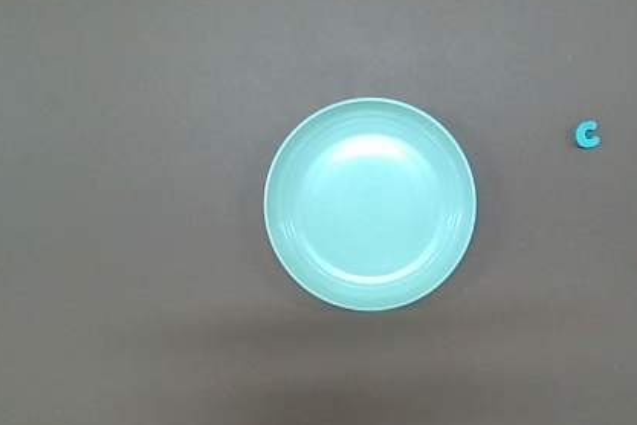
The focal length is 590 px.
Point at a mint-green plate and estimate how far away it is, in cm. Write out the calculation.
Pixel: (368, 207)
Edges: (370, 98), (370, 309)
Size in pixels = 309 - 98 = 211 px
True size ≈ 19.5 cm
Distance = focal length · true size / size in pixels = 590 · 19.5 / 211 = 54.5 cm
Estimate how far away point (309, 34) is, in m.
0.548
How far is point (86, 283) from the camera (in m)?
0.586
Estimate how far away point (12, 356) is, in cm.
59.8
